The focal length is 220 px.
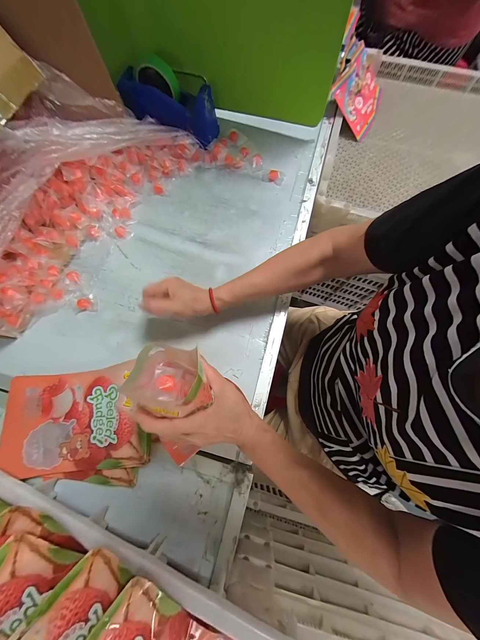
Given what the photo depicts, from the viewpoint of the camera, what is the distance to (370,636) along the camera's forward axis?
1.083 ft

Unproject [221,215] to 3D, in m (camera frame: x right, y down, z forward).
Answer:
(-0.041, -0.235, 0.503)

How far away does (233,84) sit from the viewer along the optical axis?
55.7 centimetres

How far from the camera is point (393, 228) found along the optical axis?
0.255 metres

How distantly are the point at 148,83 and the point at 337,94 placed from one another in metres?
0.469

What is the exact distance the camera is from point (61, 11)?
34.6cm

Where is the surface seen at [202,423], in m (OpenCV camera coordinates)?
(-0.043, 0.117, 0.252)

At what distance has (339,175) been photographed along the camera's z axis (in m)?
0.585

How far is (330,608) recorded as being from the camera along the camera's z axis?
346 millimetres

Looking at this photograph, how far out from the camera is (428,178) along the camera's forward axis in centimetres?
57.3

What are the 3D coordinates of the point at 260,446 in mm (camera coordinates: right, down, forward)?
(26, 159, 281)

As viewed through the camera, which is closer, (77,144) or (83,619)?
(83,619)

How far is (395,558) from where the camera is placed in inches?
8.79

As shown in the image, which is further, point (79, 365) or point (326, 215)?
point (326, 215)

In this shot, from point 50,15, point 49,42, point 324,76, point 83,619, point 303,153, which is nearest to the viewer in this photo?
point 83,619

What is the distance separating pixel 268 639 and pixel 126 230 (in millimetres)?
670

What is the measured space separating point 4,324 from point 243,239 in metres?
0.500

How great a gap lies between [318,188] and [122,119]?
450 mm

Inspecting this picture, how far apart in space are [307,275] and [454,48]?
1.272 metres

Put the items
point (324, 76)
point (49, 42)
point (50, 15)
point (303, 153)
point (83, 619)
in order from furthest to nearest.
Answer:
point (324, 76) → point (303, 153) → point (49, 42) → point (50, 15) → point (83, 619)

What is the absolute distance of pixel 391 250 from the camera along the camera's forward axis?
0.857ft

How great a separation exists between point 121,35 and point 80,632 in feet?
3.074

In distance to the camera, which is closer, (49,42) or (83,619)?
(83,619)
